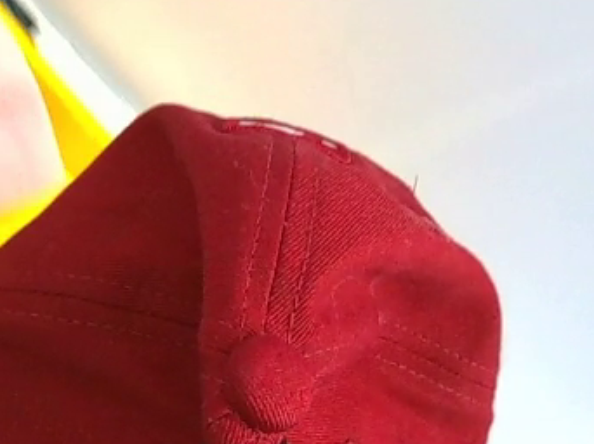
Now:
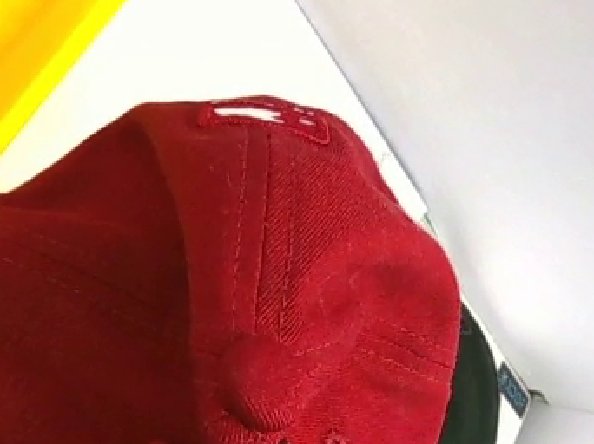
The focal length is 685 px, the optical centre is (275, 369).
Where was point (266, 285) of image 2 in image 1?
moved
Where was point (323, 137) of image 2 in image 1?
moved
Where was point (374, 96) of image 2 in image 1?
hidden
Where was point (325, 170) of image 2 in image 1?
moved
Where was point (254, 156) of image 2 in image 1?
moved
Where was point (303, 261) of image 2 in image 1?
moved
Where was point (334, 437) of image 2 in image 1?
moved
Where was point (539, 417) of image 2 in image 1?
out of view
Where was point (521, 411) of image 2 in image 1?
out of view
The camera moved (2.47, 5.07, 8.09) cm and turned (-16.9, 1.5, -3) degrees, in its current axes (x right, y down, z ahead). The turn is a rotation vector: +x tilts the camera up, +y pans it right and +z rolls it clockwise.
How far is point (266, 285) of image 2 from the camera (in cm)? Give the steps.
Same point in image 1: it moved, so can't triangulate
Depth by eye ≈ 12.8 cm
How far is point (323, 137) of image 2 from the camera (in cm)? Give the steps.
Same point in image 1: it moved, so can't triangulate
Depth by eye ≈ 15.5 cm
